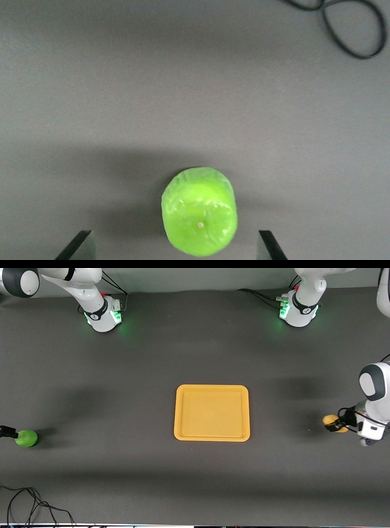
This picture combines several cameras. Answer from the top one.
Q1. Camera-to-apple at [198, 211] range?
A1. Roughly 21.3 cm.

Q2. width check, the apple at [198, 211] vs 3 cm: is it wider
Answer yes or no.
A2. Yes.

